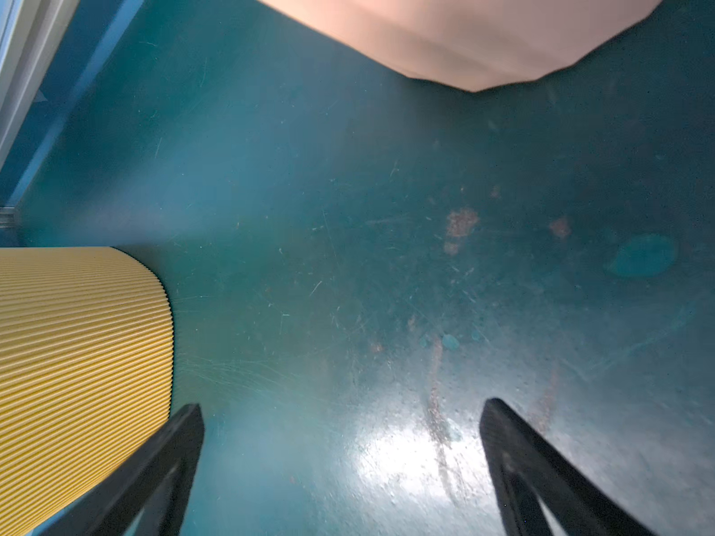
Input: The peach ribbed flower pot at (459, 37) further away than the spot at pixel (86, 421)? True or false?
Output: False
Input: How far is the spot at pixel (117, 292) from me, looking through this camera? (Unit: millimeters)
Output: Depth: 268 millimeters.
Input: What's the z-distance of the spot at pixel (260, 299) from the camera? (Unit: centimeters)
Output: Roughly 23.7 centimeters from the viewpoint.
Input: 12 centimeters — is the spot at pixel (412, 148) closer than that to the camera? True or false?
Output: False
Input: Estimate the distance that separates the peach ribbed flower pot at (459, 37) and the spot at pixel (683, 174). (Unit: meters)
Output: 0.108 meters or so.
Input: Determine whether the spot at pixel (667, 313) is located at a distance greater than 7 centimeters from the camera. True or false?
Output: True
